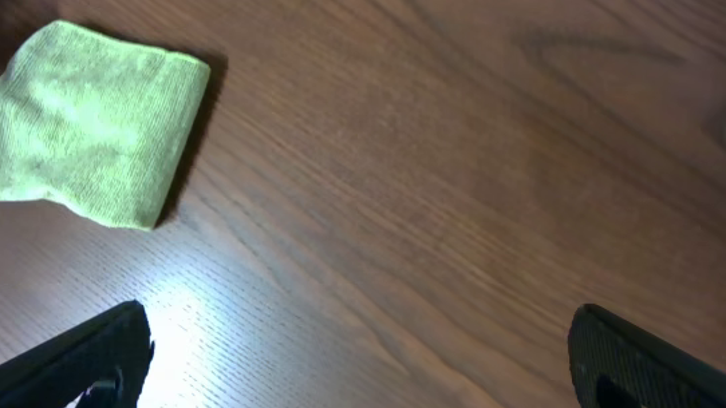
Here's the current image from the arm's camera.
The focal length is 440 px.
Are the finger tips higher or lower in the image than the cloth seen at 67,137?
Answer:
The finger tips are lower in the image.
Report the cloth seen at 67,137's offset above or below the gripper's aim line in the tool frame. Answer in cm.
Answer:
Go 2.9 cm down.
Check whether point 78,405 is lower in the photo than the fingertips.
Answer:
Yes.
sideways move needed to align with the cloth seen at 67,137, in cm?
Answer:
Roughly 20.6 cm to the left.
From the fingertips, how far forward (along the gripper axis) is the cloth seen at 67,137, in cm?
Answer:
Roughly 21.9 cm.
